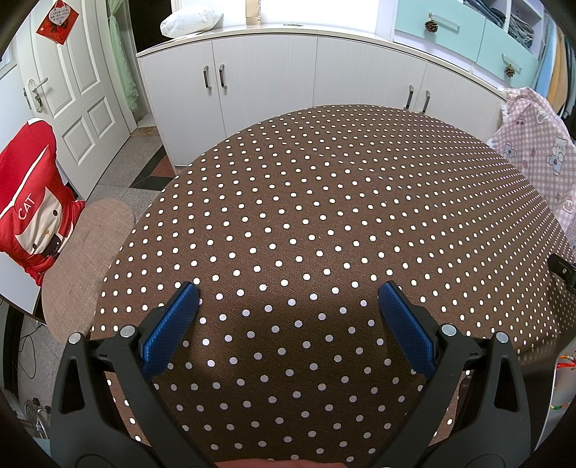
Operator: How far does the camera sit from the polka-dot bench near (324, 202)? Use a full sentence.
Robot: The polka-dot bench near (324, 202) has a depth from the camera of 15 centimeters.
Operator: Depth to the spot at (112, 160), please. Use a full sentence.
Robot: The spot at (112, 160) lies at roughly 134 centimeters from the camera.
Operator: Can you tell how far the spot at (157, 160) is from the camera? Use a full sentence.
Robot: The scene depth at the spot at (157, 160) is 130 centimeters.
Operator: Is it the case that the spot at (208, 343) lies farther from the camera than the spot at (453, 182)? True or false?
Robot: False.
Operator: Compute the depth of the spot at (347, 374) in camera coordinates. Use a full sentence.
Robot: The spot at (347, 374) is at a depth of 8 centimeters.
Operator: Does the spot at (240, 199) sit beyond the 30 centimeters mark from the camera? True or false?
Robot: False.
